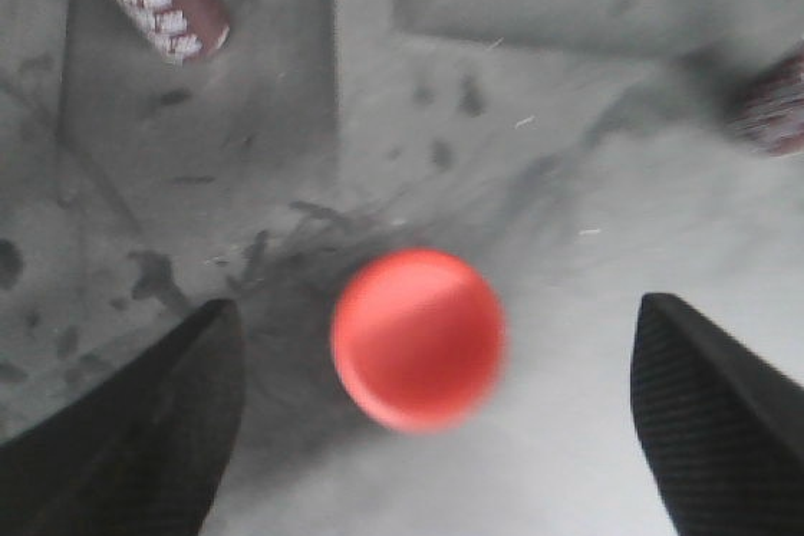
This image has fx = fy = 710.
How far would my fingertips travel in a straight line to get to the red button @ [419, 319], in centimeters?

4.0cm.

